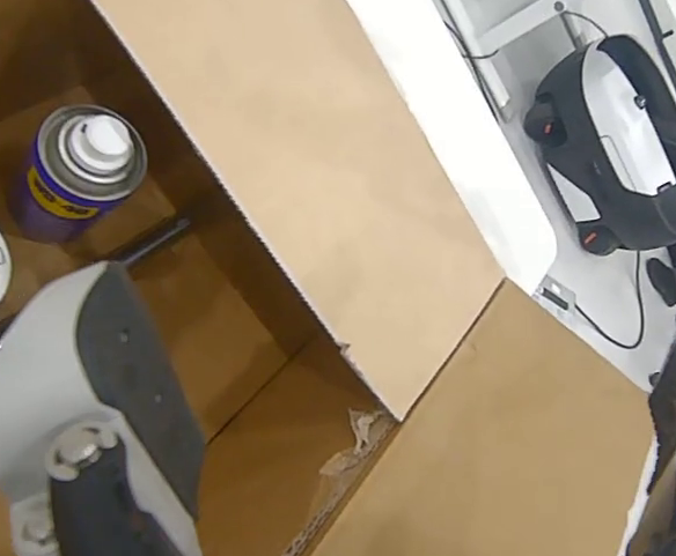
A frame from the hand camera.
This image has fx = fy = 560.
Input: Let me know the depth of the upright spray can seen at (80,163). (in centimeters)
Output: 24.4 centimetres
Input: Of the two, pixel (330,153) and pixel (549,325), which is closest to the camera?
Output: Pixel (330,153)
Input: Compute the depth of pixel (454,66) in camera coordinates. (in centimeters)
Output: 59.1 centimetres
